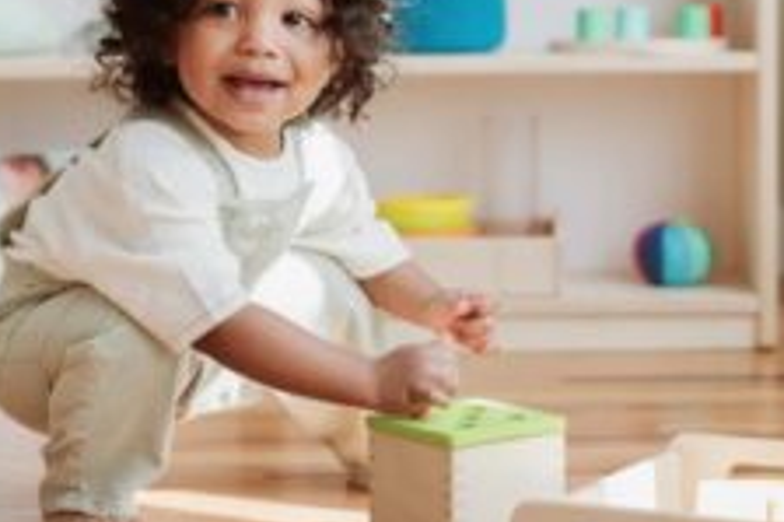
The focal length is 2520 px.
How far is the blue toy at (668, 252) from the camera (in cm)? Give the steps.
Edge pixels: (633, 252), (712, 252)
Physical size ≈ 9.3 cm
Size in the image = 712 − 633 = 79 px
Distance = focal length × physical size / size in the image = 2520 × 9.3 / 79 = 296.7 cm
